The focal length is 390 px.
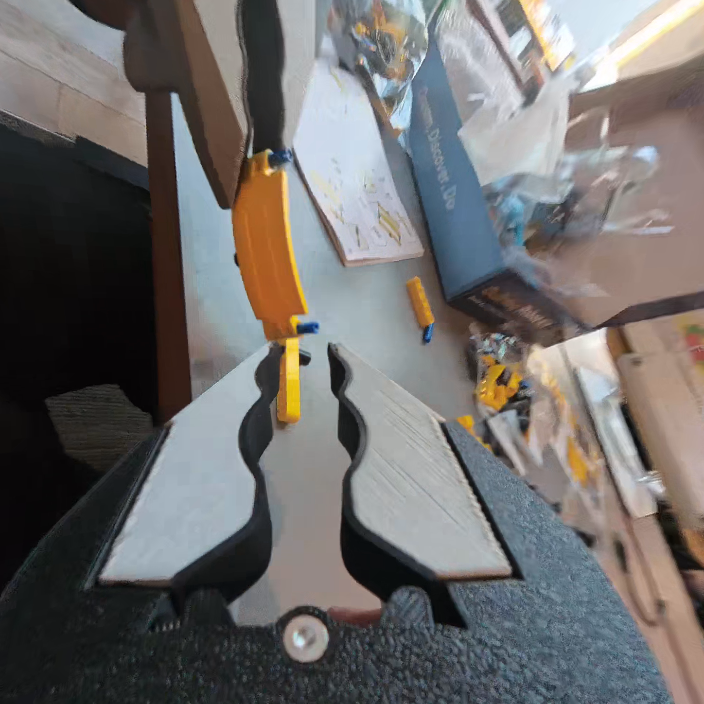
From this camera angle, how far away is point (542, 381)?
0.492 m

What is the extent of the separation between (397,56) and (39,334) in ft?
1.270

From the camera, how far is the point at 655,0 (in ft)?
9.940

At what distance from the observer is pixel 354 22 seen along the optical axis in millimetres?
372

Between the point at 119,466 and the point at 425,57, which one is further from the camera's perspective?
the point at 425,57

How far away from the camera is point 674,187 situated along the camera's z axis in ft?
1.818

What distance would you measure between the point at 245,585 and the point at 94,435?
0.788 meters

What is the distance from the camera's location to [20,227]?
0.219 metres

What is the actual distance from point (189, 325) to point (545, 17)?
170.09 inches

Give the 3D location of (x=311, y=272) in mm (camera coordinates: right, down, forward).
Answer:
(-27, -45, 237)

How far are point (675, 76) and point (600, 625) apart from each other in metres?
0.744

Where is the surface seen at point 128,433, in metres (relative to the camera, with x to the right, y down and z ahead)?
(-0.458, 0.169, 0.731)

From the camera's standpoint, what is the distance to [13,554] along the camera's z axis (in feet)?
0.468

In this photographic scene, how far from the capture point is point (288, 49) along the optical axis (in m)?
0.156

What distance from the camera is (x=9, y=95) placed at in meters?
0.811

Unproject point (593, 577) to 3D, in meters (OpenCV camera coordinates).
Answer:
(0.038, 0.037, 0.065)

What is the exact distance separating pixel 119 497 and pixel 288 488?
0.102 metres

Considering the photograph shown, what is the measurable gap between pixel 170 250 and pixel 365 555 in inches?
6.45

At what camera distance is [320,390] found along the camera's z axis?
0.203m
